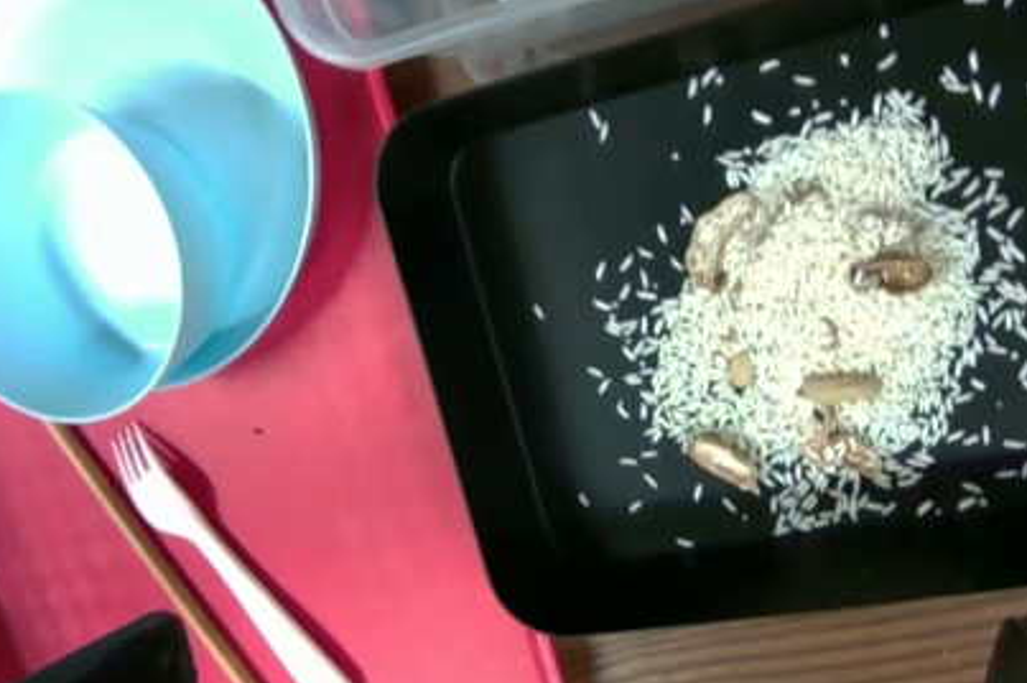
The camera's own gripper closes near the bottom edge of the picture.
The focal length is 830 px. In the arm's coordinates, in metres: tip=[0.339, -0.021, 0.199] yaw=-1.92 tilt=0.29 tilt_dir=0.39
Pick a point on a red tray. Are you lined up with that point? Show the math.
Red tray: at (309, 431)
Going straight down, the gripper lands at: (706, 329)
Gap right in the picture ≈ -0.160 m
Gap up in the picture ≈ -0.052 m
Picture right, in the arm's axes = (cos(yaw), sin(yaw)) = (cos(-1.92), sin(-1.92)) = (-0.342, -0.940)
Picture up, in the arm's axes = (-sin(yaw), cos(yaw)) = (0.940, -0.342)
Move = gap right × picture right + gap up × picture up = -0.160 × (-0.342, -0.940) + (-0.052) × (0.940, -0.342) = (0.006, 0.168) m
New position = tip + move = (0.339, -0.021) + (0.006, 0.168) = (0.345, 0.147) m
Distance to move = √(0.006² + 0.168²) = 0.168 m
Lined up (within 0.02 m)? 0.168 ≥ 0.02, so no
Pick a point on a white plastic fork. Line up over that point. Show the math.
White plastic fork: at (169, 510)
Going straight down, the gripper lands at: (706, 329)
Gap right in the picture ≈ -0.226 m
Gap up in the picture ≈ -0.090 m
Picture right, in the arm's axes = (cos(yaw), sin(yaw)) = (cos(-1.92), sin(-1.92)) = (-0.342, -0.940)
Picture up, in the arm's axes = (-sin(yaw), cos(yaw)) = (0.940, -0.342)
Move = gap right × picture right + gap up × picture up = -0.226 × (-0.342, -0.940) + (-0.090) × (0.940, -0.342) = (-0.007, 0.243) m
New position = tip + move = (0.339, -0.021) + (-0.007, 0.243) = (0.332, 0.222) m
Distance to move = √((-0.007)² + 0.243²) = 0.243 m
Lined up before the move (within 0.02 m)? 0.243 ≥ 0.02, so no
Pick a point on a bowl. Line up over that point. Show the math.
Bowl: at (82, 1)
Going straight down, the gripper lands at: (706, 329)
Gap right in the picture ≈ -0.238 m
Gap up in the picture ≈ 0.116 m
Picture right, in the arm's axes = (cos(yaw), sin(yaw)) = (cos(-1.92), sin(-1.92)) = (-0.342, -0.940)
Picture up, in the arm's axes = (-sin(yaw), cos(yaw)) = (0.940, -0.342)
Move = gap right × picture right + gap up × picture up = -0.238 × (-0.342, -0.940) + 0.116 × (0.940, -0.342) = (0.190, 0.184) m
New position = tip + move = (0.339, -0.021) + (0.190, 0.184) = (0.529, 0.163) m
Distance to move = √(0.190² + 0.184²) = 0.264 m
Lined up before the move (within 0.02 m)? 0.264 ≥ 0.02, so no
